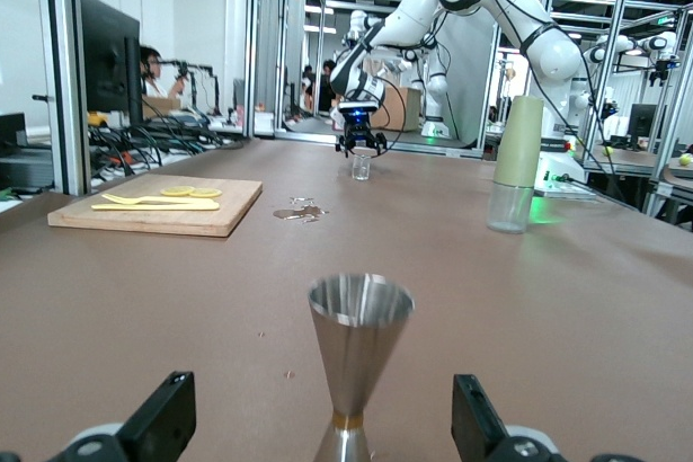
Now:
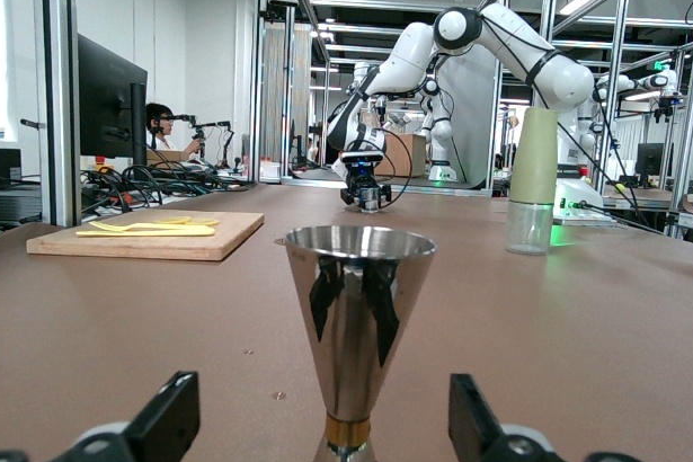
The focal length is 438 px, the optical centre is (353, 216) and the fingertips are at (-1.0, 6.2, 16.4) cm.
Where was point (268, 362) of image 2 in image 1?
[278, 343]
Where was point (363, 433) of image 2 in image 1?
[359, 421]
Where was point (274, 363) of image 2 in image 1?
[283, 344]
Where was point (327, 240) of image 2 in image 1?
[337, 297]
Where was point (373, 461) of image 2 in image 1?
[364, 441]
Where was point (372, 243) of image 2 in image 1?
[368, 301]
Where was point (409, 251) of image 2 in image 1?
[394, 312]
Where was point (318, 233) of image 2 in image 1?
[330, 290]
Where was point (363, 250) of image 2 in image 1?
[362, 311]
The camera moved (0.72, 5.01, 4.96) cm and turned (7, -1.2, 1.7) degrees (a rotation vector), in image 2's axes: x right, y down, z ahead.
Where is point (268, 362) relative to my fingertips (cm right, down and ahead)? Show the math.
In image 1: (278, 343)
Lens distortion: small
Corrected for the turn = (278, 343) rotated by (-7, 1.2, -1.7) degrees = (289, 405)
Disparity in y = 405 − 362 = 43 px
Pixels from centre = 405 − 216 = 189 px
Depth = (focal length × move down − pixels from centre × move ahead) / disparity = (438 × 5.01 − 189 × 4.96) / 43 = (2194.38 − 937.44) / 43 = 1256.94 / 43 = 29.2 cm
Right of the camera = (x − centre x) × depth / focal length = (268 − 353) × 29.2 / 438 = -5.7 cm
Down from the camera = (y − centre y) × depth / focal length = (362 − 216) × 29.2 / 438 = 9.7 cm
Offset = (right, down, depth) − fingertips = (-5.7, 9.7, 29.2) − (-1.0, 6.2, 16.4) = (-4.7, 3.5, 12.8) cm
Would closing now pinch that exact spot? no
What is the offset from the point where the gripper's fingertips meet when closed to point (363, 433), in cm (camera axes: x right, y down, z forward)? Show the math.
In image 1: (359, 421)
Lens distortion: small
Corrected for the turn = (359, 421) rotated by (-7, 1.2, -1.7) degrees = (376, 490)
Disparity in y = 490 − 433 = 57 px
Pixels from centre = 490 − 216 = 274 px
Depth = (focal length × move down − pixels from centre × move ahead) / disparity = (438 × 5.01 − 274 × 4.96) / 57 = (2194.38 − 1359.04) / 57 = 835.34 / 57 = 14.7 cm
Right of the camera = (x − centre x) × depth / focal length = (363 − 353) × 14.7 / 438 = 0.3 cm
Down from the camera = (y − centre y) × depth / focal length = (433 − 216) × 14.7 / 438 = 7.3 cm
Offset = (right, down, depth) − fingertips = (0.3, 7.3, 14.7) − (-1.0, 6.2, 16.4) = (1.3, 1.1, -1.7) cm
Would closing now pinch that exact spot? yes
